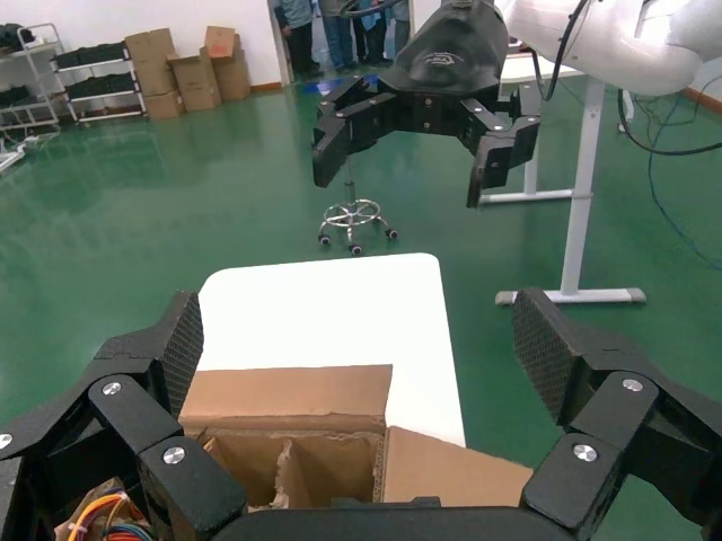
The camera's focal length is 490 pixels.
Input: i need the depth for the point at column 697, row 482
Options: 2.3 centimetres | 4.8 centimetres | 20.9 centimetres | 10.0 centimetres
Output: 10.0 centimetres
Input: How far is the point at column 1, row 507 from where the picture was taken?
Options: 7.3 centimetres | 13.7 centimetres
Output: 7.3 centimetres
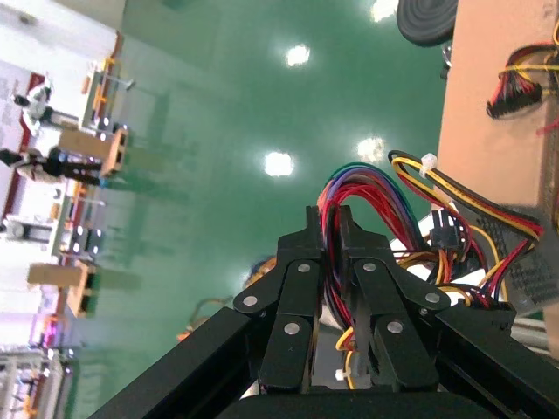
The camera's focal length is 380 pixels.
Input: i need the depth for the point at column 555, row 177
Options: 36.8 centimetres | 59.5 centimetres
Output: 36.8 centimetres
Input: How far is the point at column 425, row 114 from where the picture was taken?
Options: 733.1 centimetres | 344.6 centimetres | 1559.8 centimetres | 161.9 centimetres
Output: 161.9 centimetres
